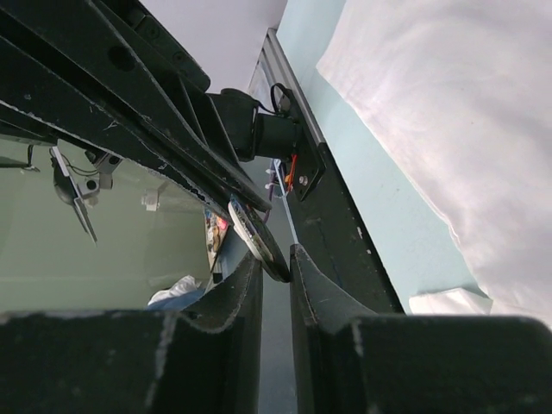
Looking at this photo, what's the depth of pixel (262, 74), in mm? 704 millimeters.
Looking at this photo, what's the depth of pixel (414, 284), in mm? 286 millimeters.
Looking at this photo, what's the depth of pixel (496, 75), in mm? 230 millimeters.
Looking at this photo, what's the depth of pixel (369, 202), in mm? 352 millimeters.
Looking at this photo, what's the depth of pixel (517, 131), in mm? 214 millimeters.
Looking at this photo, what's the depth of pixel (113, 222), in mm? 1633 millimeters.
